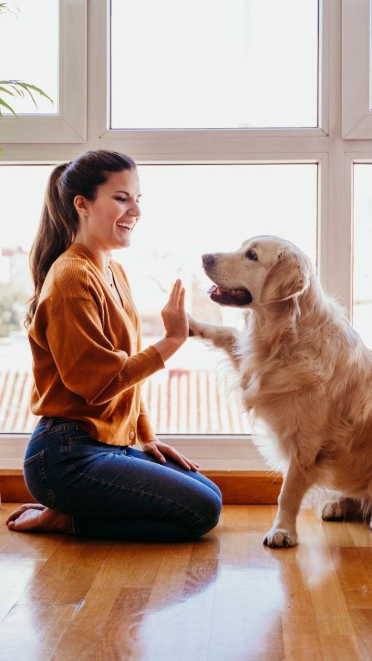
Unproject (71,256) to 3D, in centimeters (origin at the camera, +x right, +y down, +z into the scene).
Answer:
(-35, -23, 206)

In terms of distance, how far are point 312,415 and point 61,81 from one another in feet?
5.04

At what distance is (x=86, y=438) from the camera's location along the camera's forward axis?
205 centimetres

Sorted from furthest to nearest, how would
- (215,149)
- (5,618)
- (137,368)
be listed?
(215,149)
(137,368)
(5,618)

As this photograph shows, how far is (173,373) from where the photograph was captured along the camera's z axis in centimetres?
274

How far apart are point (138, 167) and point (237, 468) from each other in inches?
48.0

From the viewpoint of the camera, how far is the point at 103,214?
6.89ft

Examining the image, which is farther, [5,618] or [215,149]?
[215,149]

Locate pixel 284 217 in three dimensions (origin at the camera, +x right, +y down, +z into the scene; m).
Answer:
(0.38, -0.44, 2.63)

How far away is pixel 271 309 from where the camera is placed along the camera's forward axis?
2.09m

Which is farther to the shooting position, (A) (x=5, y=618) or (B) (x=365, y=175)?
(B) (x=365, y=175)

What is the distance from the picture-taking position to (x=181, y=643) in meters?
1.37

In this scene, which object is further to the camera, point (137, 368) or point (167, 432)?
point (167, 432)

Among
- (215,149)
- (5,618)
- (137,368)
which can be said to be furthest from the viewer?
(215,149)

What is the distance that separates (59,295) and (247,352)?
638mm

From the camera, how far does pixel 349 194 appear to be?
2.51 metres

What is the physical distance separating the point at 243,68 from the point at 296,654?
6.70 ft

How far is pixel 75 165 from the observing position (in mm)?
2102

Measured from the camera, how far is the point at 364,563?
6.25ft

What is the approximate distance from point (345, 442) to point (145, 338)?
97cm

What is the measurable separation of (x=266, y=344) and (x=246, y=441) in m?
0.63

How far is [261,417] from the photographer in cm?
218

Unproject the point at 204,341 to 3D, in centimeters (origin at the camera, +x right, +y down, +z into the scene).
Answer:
(6, 4, 231)
